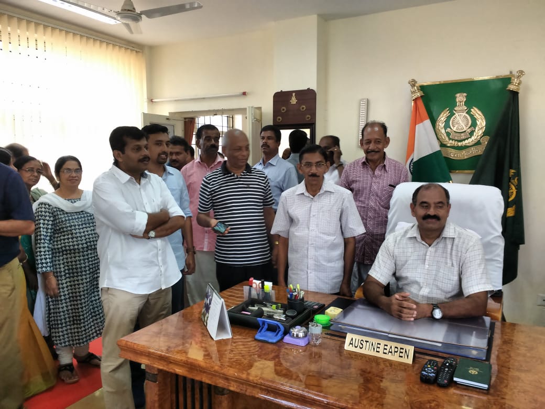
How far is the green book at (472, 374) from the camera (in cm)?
109.7
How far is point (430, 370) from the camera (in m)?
1.111
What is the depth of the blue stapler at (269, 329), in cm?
139.3
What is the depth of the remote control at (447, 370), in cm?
111.0
